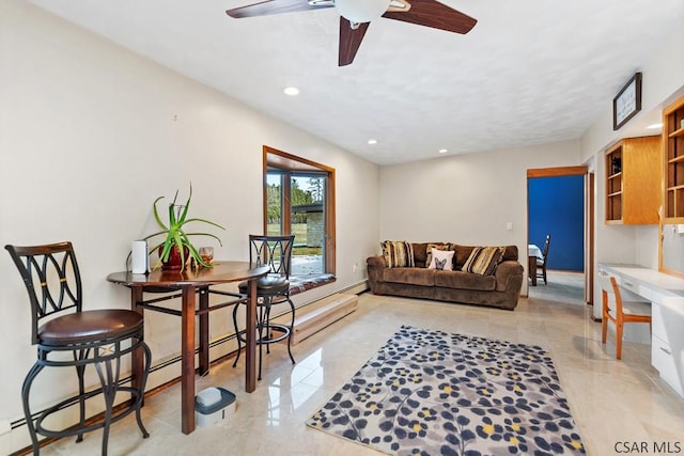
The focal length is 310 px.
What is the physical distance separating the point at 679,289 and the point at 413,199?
4.02 m

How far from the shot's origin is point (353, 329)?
11.9 ft

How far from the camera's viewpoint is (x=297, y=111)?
339cm

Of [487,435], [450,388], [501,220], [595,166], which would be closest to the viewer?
[487,435]

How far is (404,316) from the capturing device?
412cm

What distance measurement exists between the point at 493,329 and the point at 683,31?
297cm

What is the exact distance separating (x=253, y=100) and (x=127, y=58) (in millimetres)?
1110

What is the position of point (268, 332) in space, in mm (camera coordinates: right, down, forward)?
(-708, 1013, 2988)

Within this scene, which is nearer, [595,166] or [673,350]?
[673,350]

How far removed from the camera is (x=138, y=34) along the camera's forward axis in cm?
202

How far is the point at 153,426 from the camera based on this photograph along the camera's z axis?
1.88m

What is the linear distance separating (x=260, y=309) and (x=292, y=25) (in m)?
2.46

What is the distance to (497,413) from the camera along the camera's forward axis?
1984 mm

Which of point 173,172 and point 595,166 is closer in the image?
point 173,172

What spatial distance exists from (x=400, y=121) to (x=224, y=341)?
3.07 m

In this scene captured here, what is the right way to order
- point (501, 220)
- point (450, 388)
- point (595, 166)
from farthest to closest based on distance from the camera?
point (501, 220) > point (595, 166) > point (450, 388)

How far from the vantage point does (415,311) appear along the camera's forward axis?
4379 mm

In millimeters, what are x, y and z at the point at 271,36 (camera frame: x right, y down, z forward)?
(-466, -1274, 2057)

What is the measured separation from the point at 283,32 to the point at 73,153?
59.8 inches

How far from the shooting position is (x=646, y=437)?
1.75m

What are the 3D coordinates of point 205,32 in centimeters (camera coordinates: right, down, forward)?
(-89, -127, 201)

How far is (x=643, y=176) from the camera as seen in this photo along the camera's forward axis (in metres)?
3.26

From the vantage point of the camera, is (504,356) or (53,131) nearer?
(53,131)
